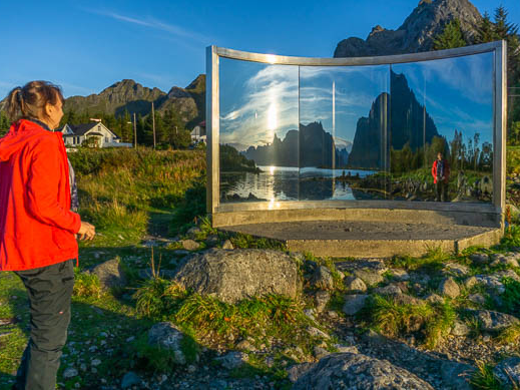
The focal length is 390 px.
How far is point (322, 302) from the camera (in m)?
4.398
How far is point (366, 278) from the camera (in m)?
4.863
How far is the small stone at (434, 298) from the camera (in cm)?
430.9
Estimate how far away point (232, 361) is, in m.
3.160
